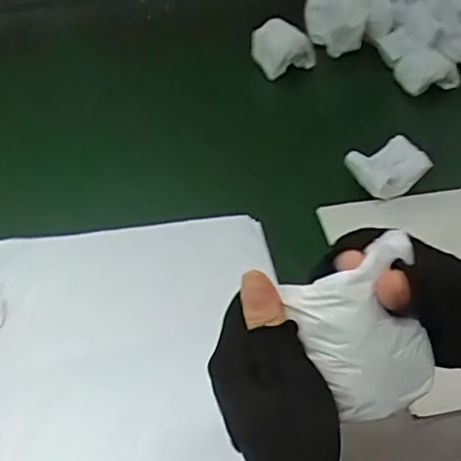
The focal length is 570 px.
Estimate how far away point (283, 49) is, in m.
1.014
